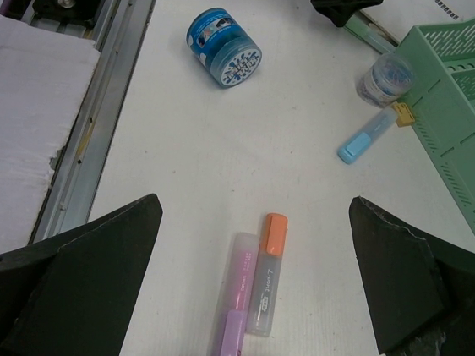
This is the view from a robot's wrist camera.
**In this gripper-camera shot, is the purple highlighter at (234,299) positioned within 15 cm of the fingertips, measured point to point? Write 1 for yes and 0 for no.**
0

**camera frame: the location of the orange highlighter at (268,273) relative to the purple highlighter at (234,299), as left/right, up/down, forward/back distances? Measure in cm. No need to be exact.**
3 right, 2 up, 2 forward

